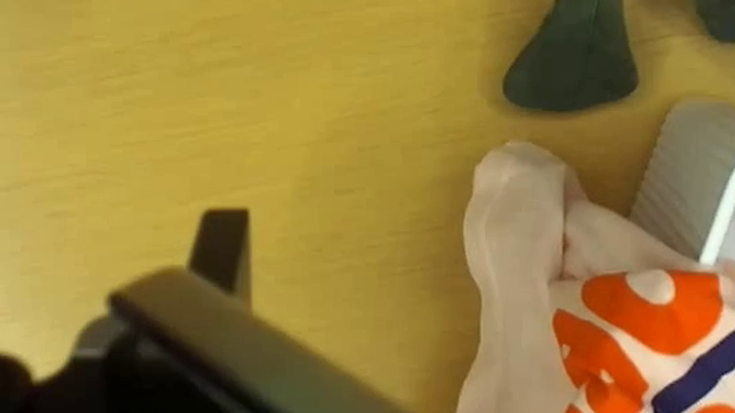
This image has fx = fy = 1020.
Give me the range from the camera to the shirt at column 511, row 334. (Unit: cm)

43.8 cm

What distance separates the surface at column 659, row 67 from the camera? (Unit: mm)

514 mm

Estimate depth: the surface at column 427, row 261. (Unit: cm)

54.8 cm

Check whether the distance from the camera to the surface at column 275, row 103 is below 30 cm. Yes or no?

No

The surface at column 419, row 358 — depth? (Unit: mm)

562 mm

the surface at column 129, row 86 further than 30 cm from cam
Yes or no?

Yes

